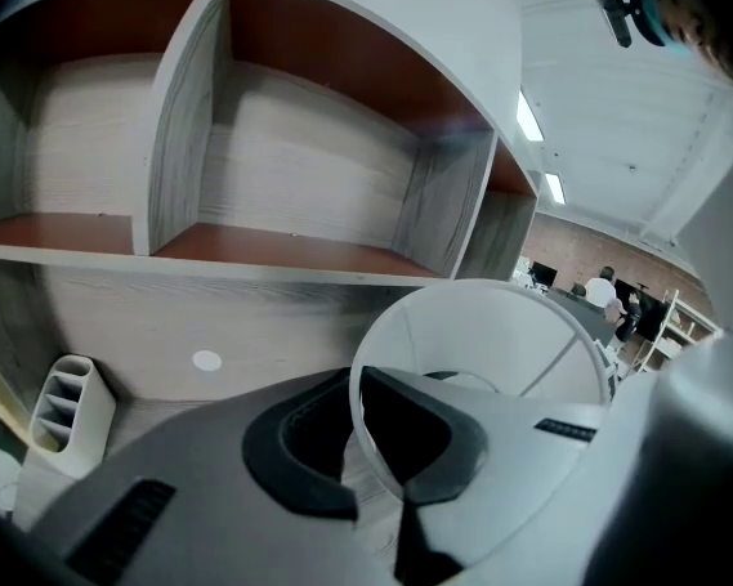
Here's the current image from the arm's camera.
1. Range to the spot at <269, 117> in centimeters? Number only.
15.6
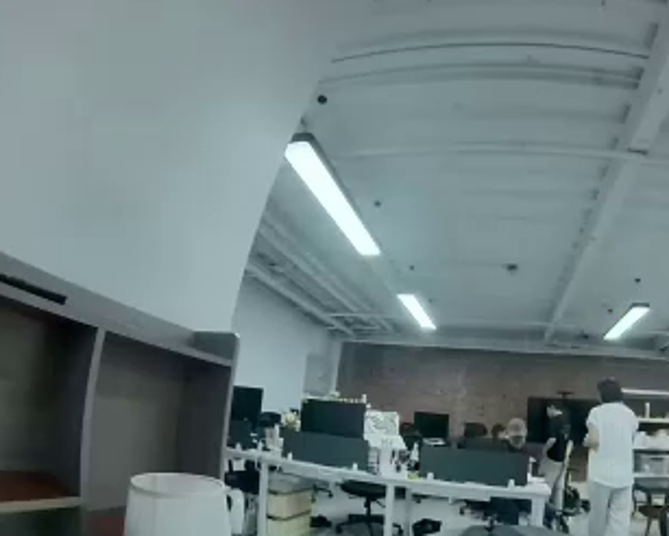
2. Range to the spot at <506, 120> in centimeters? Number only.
184.9
